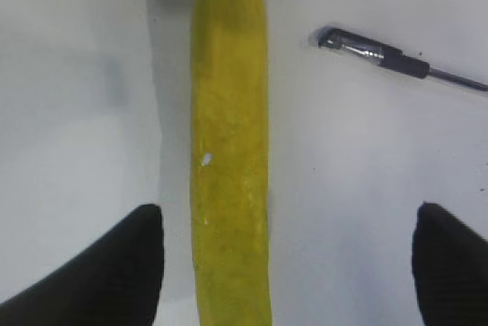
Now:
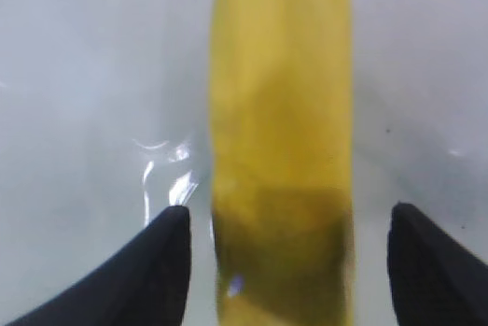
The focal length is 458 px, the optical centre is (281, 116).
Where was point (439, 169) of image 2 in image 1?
out of view
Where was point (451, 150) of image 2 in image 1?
out of view
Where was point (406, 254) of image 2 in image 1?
on the gripper
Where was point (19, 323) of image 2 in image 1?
on the gripper
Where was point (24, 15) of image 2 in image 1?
out of view
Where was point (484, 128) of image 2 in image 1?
out of view
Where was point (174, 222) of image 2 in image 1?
on the gripper
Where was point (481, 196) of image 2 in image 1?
out of view
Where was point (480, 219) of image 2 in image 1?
out of view
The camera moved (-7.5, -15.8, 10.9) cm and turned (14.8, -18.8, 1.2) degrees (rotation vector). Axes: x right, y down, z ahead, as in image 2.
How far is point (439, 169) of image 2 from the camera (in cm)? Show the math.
In image 1: out of view, so can't triangulate
Depth by eye: about 14.8 cm
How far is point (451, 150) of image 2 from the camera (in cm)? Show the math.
In image 1: out of view, so can't triangulate
Depth by eye: about 14.8 cm
